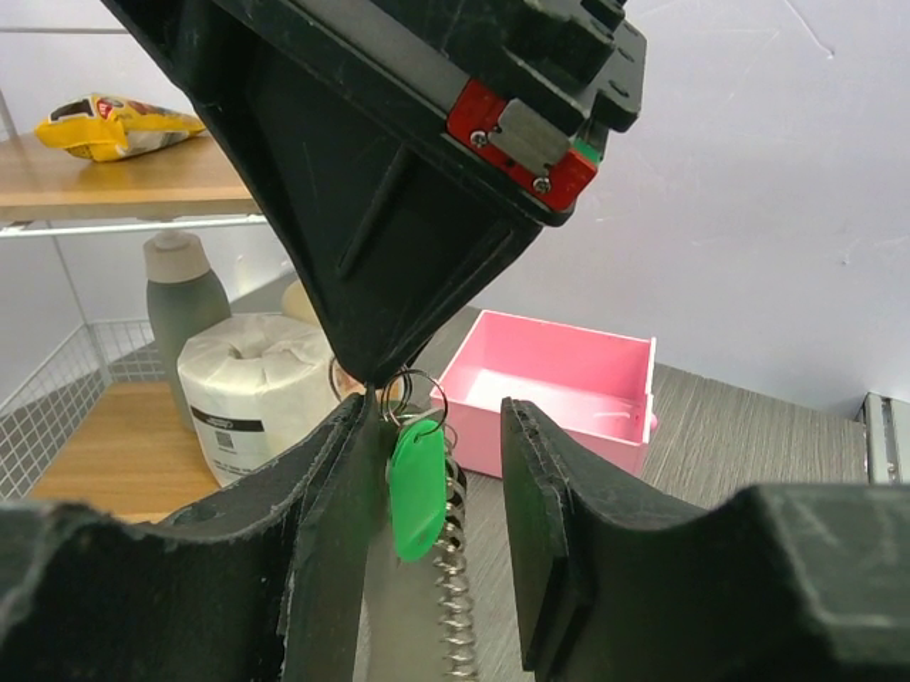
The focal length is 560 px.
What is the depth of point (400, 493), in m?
0.148
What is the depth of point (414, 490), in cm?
14.8
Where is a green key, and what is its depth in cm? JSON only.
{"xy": [417, 488], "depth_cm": 14.8}
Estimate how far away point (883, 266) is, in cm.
51.4
